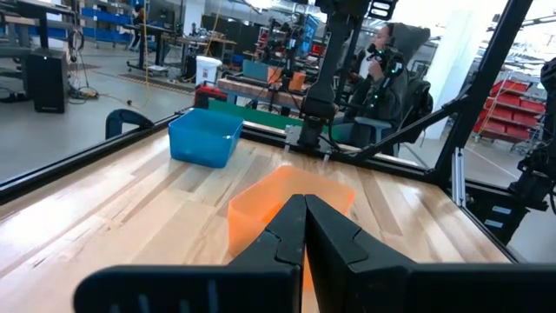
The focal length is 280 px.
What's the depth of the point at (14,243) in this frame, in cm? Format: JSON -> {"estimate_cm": 29.0}
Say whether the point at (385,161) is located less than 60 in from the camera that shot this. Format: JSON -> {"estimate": true}
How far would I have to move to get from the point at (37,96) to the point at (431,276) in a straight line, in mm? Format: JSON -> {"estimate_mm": 3801}
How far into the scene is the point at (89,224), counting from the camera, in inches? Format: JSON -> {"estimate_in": 13.3}
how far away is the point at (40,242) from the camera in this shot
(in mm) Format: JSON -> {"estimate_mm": 298}
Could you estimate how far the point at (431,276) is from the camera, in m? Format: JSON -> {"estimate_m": 0.035}
